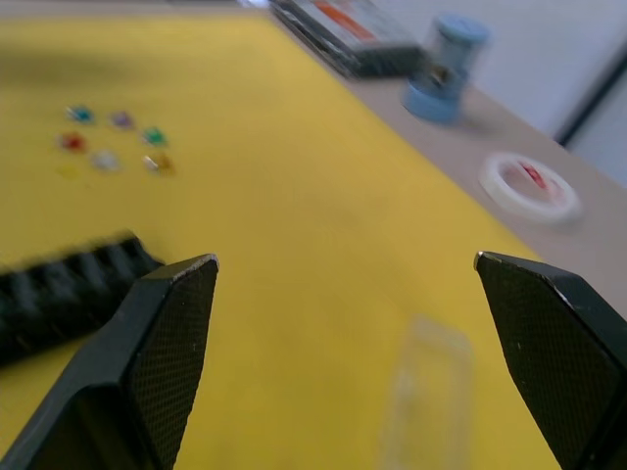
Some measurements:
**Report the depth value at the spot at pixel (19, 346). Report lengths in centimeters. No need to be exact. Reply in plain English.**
The distance between the lens and the spot at pixel (19, 346) is 19 cm.

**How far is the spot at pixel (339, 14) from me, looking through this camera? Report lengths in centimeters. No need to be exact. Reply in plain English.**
The camera is separated from the spot at pixel (339, 14) by 63 cm.

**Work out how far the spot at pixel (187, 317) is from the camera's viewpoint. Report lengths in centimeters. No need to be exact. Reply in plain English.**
The camera sees the spot at pixel (187, 317) at a depth of 8 cm.

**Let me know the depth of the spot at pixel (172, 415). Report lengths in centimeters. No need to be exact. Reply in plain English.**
Seen from the camera, the spot at pixel (172, 415) lies at a depth of 7 cm.

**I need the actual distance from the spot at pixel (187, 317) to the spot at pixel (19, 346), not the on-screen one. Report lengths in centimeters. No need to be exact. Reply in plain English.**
The estimated distance from the spot at pixel (19, 346) to the spot at pixel (187, 317) is 17 cm.

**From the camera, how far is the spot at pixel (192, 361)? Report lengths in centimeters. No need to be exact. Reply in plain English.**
The range from the camera to the spot at pixel (192, 361) is 8 cm.

